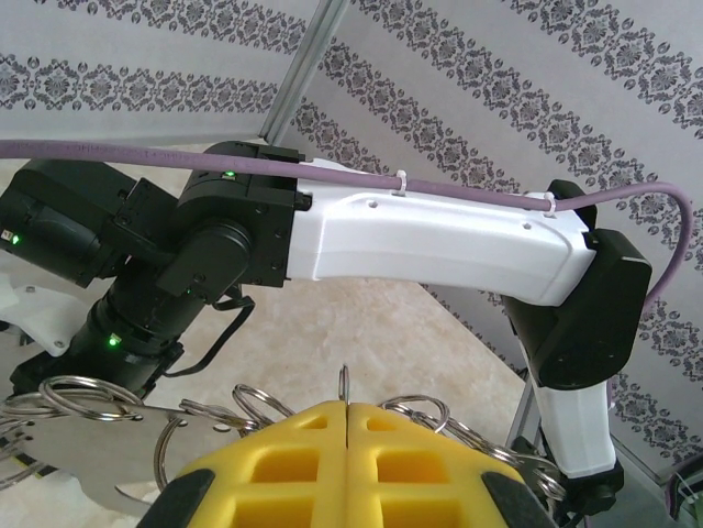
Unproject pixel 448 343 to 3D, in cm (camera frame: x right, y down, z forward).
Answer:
(17.6, 12.8, 72.9)

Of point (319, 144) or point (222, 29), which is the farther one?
point (319, 144)

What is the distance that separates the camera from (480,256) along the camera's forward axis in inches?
10.17

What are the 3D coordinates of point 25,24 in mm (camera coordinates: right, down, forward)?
(-363, -276, 487)

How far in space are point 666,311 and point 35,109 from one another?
970 millimetres

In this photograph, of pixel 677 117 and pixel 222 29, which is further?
pixel 222 29

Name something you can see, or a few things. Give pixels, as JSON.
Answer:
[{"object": "keyring", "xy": [244, 404]}]

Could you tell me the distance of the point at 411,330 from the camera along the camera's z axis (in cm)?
70.0

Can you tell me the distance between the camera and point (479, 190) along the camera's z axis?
0.871 ft

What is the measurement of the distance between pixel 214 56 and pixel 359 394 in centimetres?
59.4

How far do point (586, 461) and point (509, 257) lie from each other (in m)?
0.29

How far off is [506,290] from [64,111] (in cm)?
62.5

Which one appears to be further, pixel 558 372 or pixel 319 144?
pixel 319 144

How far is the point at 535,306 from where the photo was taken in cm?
30.2

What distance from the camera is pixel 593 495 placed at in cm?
44.9

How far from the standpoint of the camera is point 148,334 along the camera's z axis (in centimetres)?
27.2

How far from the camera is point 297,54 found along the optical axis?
2.856 feet

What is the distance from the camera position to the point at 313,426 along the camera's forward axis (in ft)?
0.27
